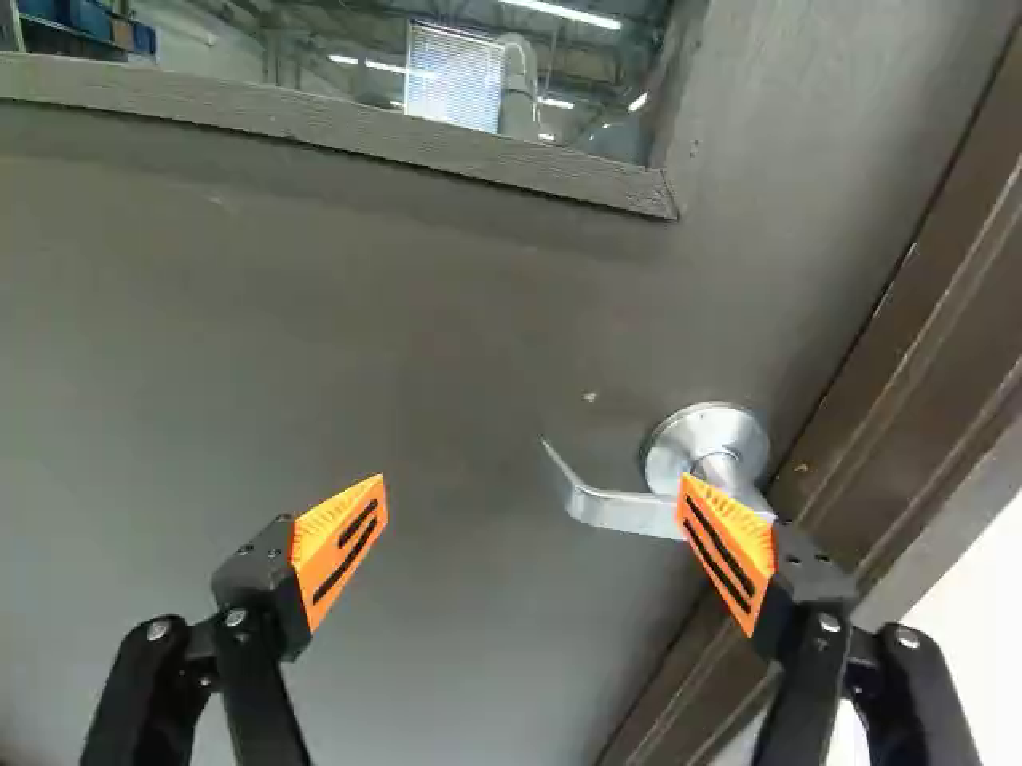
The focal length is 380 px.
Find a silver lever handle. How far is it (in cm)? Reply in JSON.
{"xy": [714, 442], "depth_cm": 25.4}
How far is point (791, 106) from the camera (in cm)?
18.1
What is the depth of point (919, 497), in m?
0.20
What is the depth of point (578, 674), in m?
0.40
